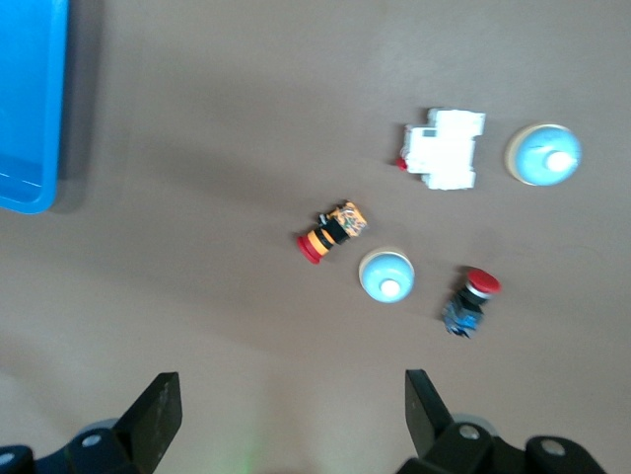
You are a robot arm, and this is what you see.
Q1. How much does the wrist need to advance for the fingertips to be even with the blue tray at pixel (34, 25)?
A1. 9.5 inches.

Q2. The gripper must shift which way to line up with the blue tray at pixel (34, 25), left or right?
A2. Left.

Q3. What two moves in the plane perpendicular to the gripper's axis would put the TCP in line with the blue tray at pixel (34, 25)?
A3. Left 10.4 inches; up 9.6 inches.

